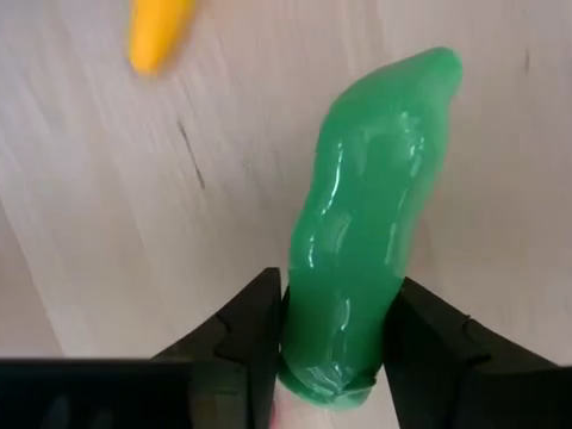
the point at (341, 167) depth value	7.5 centimeters
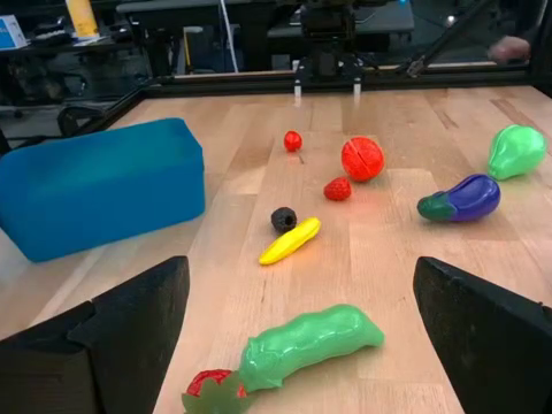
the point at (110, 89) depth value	344.2 centimeters
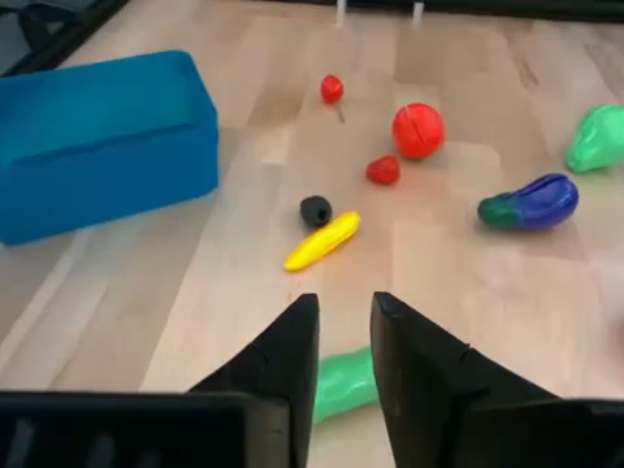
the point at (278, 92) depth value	44.1 centimeters
